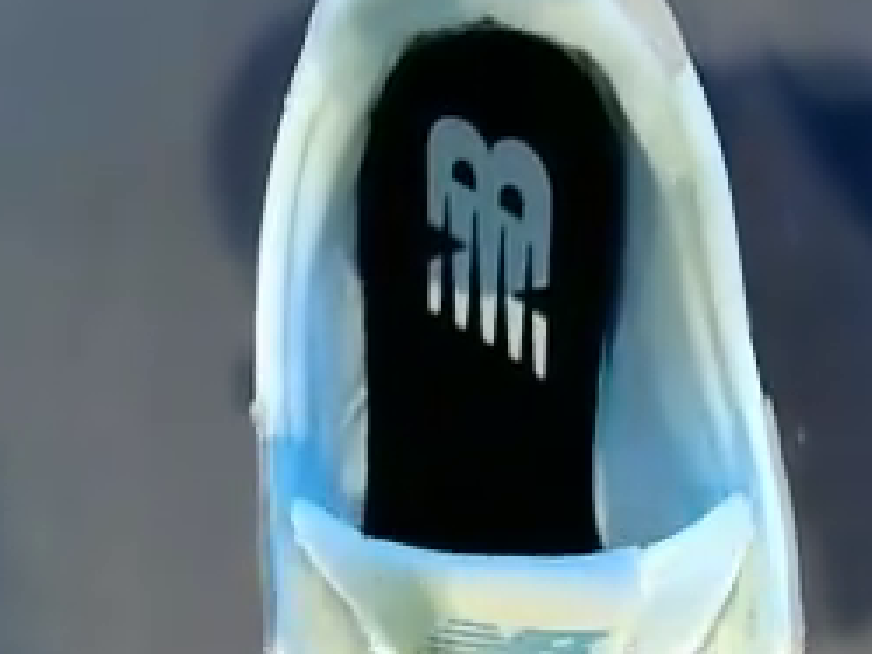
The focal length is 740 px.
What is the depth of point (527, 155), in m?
0.158
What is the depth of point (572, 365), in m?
0.173
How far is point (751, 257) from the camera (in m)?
0.205
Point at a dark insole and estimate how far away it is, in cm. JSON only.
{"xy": [492, 148], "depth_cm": 15.8}
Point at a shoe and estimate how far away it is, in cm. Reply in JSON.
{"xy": [516, 435], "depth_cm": 17.8}
